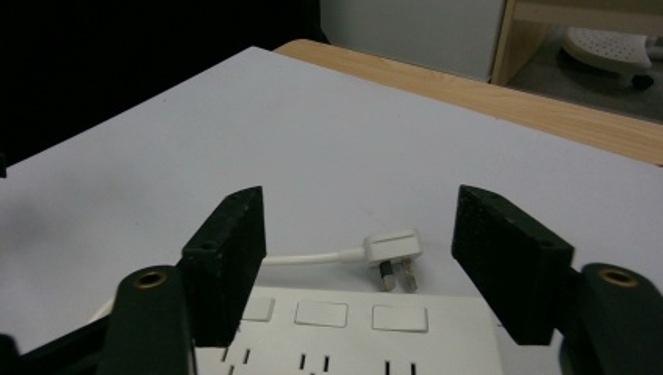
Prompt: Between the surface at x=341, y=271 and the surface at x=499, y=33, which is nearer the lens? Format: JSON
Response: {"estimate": "surface at x=341, y=271"}

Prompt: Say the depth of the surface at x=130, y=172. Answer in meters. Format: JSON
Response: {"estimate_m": 0.356}

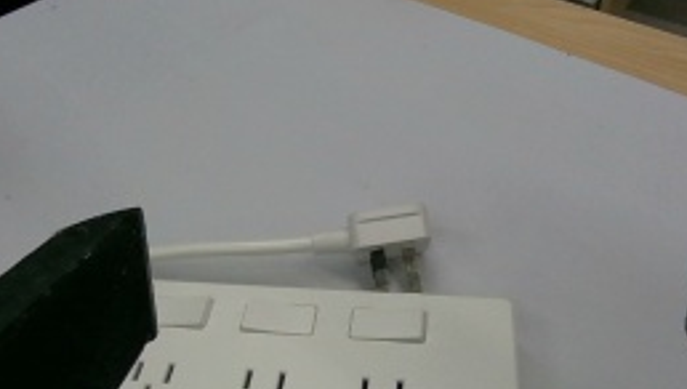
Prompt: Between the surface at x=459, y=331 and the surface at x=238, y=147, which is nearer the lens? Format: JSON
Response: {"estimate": "surface at x=459, y=331"}

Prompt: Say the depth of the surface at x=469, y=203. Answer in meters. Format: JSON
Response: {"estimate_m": 0.297}

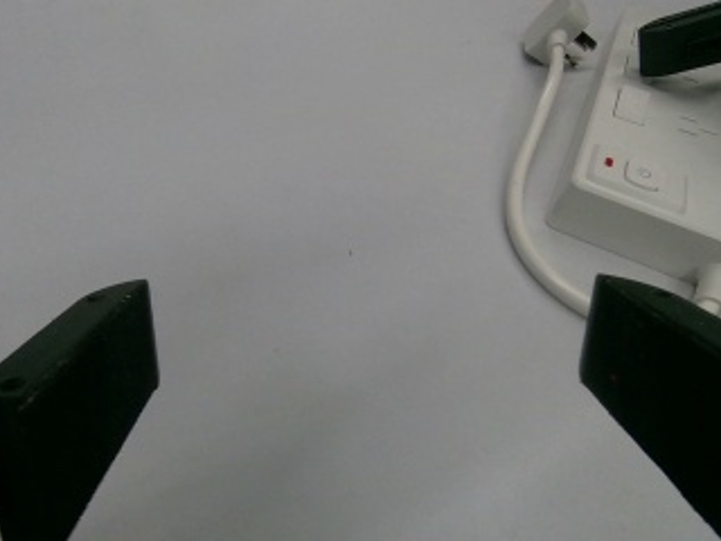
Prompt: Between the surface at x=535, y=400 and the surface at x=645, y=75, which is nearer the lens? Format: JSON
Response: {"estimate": "surface at x=535, y=400"}

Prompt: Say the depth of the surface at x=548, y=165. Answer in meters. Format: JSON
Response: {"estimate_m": 0.247}

